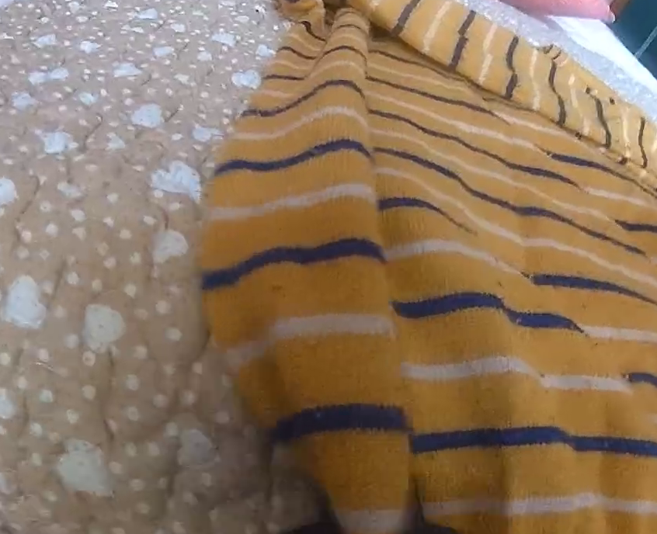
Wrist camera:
The front-to-back separation from point (276, 323) back to point (18, 82) is 46 mm.
The scene depth at point (335, 23) is 258 mm.
Measured from the camera, point (516, 494) is 102 mm away.
The camera's distance to point (106, 261) comes out to 122 mm.
The 3D distance between point (516, 494) and point (276, 323) comes to 74 mm.
The z-distance from the camera to point (467, 251) is 144 mm.
Along the camera's viewing axis, point (31, 175) is 132 mm out.
